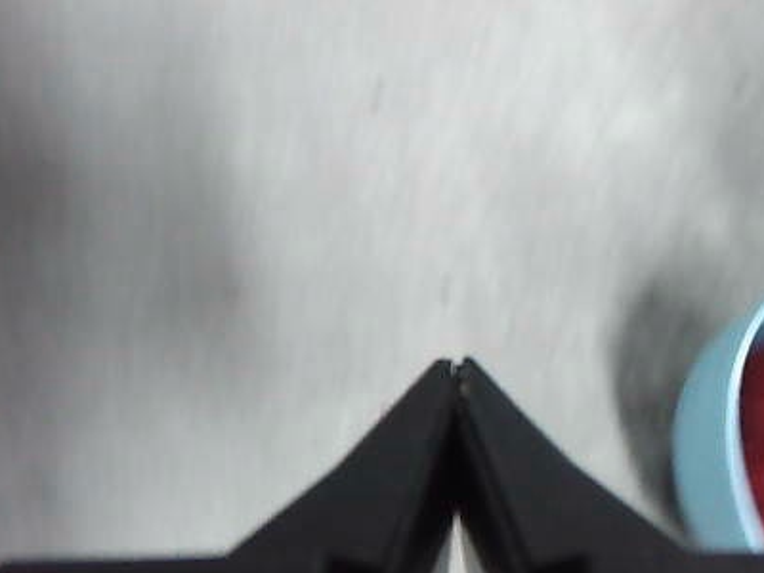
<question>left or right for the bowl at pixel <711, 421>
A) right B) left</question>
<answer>A)</answer>
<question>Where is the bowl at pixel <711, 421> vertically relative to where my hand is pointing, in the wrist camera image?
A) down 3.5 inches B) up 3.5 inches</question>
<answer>A)</answer>
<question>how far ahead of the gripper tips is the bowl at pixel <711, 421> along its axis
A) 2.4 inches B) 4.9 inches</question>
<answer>B)</answer>
